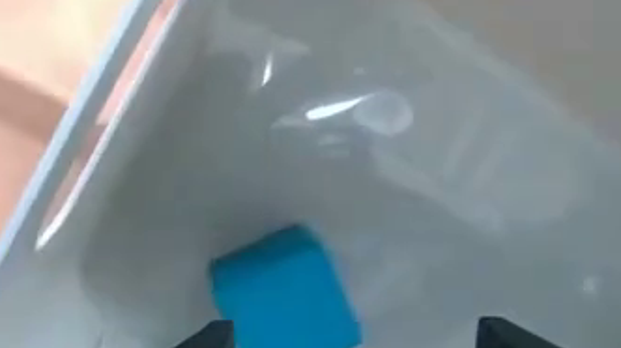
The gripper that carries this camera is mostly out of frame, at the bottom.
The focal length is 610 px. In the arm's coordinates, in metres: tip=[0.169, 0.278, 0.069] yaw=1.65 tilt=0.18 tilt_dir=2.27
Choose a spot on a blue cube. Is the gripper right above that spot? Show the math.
Blue cube: at (285, 307)
Where the gripper would land: (323, 272)
Error right in the picture: about -0.010 m
Error up in the picture: about -0.008 m
Picture right, in the arm's axes = (cos(yaw), sin(yaw)) = (cos(1.65), sin(1.65)) = (-0.079, 0.997)
Picture up, in the arm's axes = (-sin(yaw), cos(yaw)) = (-0.997, -0.079)
Move = error right * picture right + error up * picture up = -0.010 * (-0.079, 0.997) + (-0.008) * (-0.997, -0.079) = (0.009, -0.009) m
Target = tip + move = (0.169, 0.278) + (0.009, -0.009) = (0.178, 0.269) m
Length of the move = sqrt(0.009^2 + (-0.009)^2) = 0.013 m
Lined up (within 0.02 m)? 0.013 < 0.02, so yes
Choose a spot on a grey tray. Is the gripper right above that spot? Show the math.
Grey tray: at (593, 182)
Where the gripper would land: (323, 272)
Error right in the picture: about 0.094 m
Error up in the picture: about 0.015 m
Picture right, in the arm's axes = (cos(yaw), sin(yaw)) = (cos(1.65), sin(1.65)) = (-0.079, 0.997)
Picture up, in the arm's axes = (-sin(yaw), cos(yaw)) = (-0.997, -0.079)
Move = error right * picture right + error up * picture up = 0.094 * (-0.079, 0.997) + 0.015 * (-0.997, -0.079) = (-0.022, 0.093) m
Target = tip + move = (0.169, 0.278) + (-0.022, 0.093) = (0.147, 0.371) m
Length of the move = sqrt((-0.022)^2 + 0.093^2) = 0.096 m
Lined up (within 0.02 m)? 0.096 >= 0.02, so no
